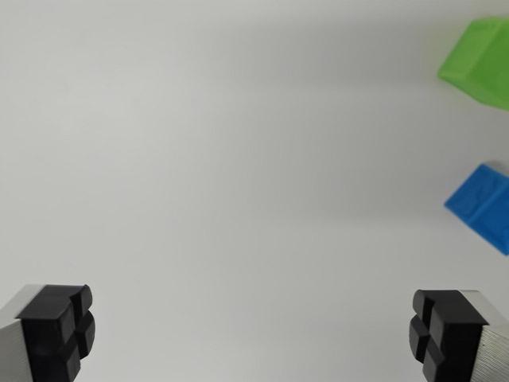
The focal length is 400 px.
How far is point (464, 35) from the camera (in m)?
0.359
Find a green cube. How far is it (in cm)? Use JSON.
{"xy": [475, 67], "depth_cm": 32.1}
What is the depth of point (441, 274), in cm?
44.1
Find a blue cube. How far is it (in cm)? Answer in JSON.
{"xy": [479, 202], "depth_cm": 36.9}
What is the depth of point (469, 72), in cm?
32.2
